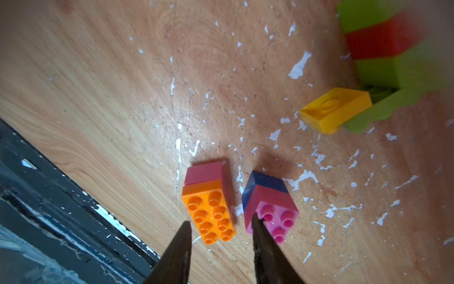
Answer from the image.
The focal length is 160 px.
Question: To wedge a folded napkin into the gap between the yellow brick at <335, 109> and the blue brick at <266, 180>, which side of the blue brick at <266, 180> should it go against, from the camera's view: left or right?
Answer: right

Question: To slide the yellow brick at <335, 109> away from the centre of the photo, which side of it should you push on, right or left?
Answer: left

